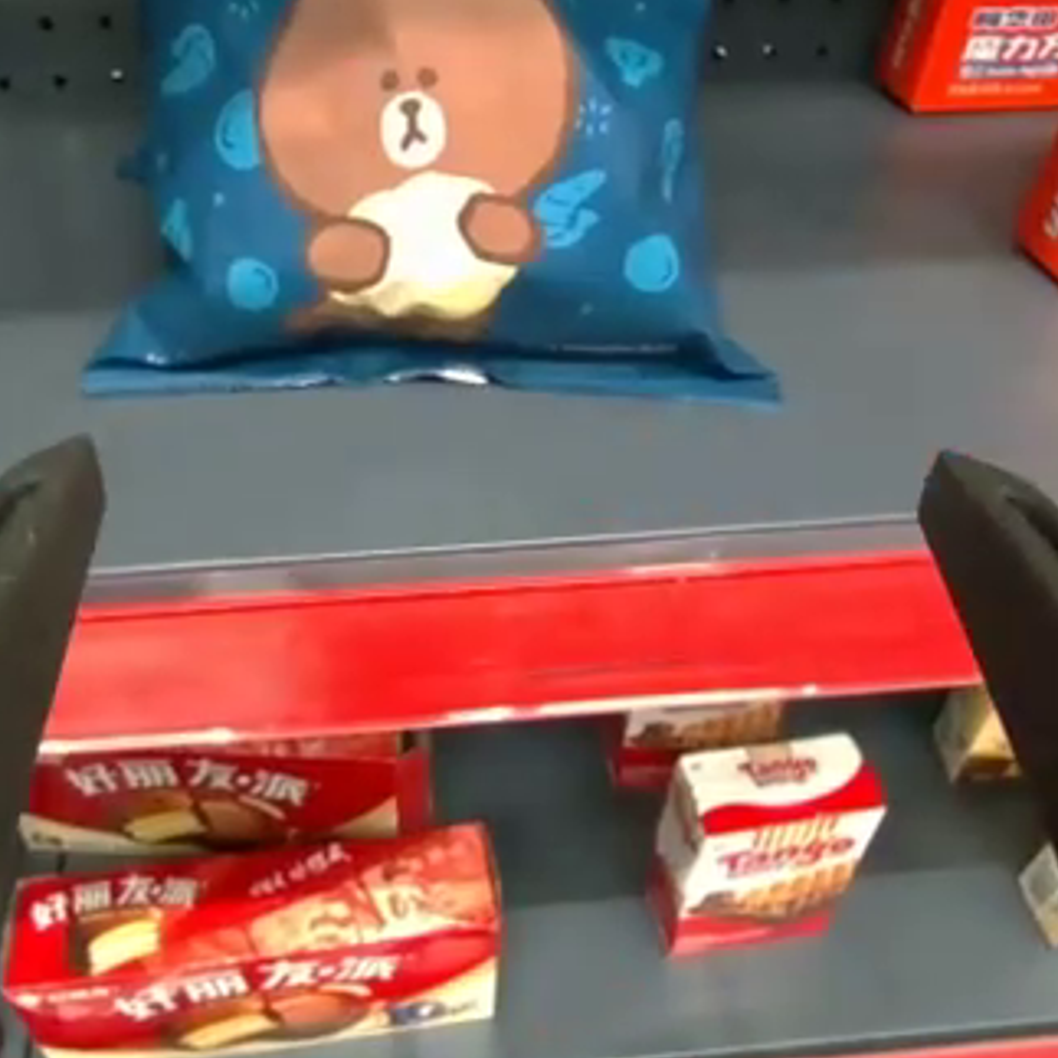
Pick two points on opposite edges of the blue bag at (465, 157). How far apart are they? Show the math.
Actual size ≈ 17.8 cm
Edge pixels: (139, 153), (696, 161)
Size in pixels = √((696 - 139)² + (161 - 153)²) = 557 px
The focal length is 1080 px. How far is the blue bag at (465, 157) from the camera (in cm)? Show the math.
Depth = focal length × actual size / size in pixels = 1080 × 17.8 / 557 = 34.5 cm
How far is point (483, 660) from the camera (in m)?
0.30
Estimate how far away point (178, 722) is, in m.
0.29
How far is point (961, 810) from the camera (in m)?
0.68
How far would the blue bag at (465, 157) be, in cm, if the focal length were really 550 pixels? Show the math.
Depth = focal length × actual size / size in pixels = 550 × 17.8 / 557 = 17.6 cm
